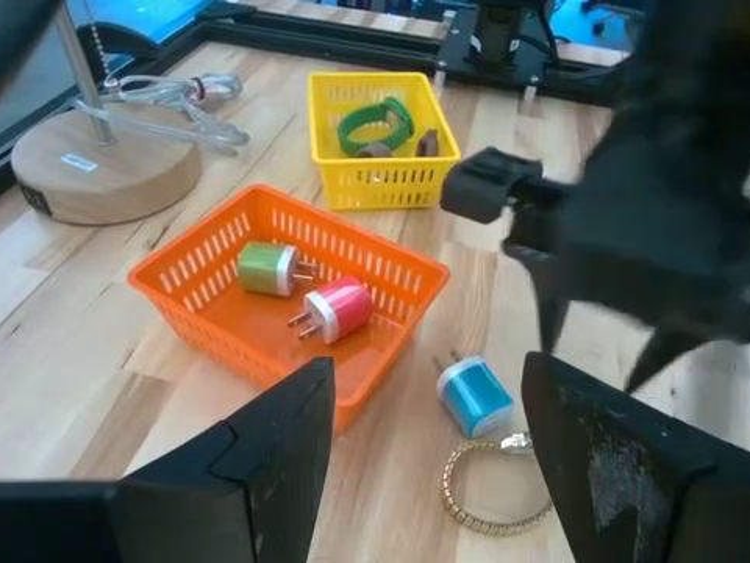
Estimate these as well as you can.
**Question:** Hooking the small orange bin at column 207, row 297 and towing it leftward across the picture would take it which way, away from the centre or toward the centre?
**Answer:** Away from the centre.

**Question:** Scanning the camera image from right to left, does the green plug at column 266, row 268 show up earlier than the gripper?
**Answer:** No.

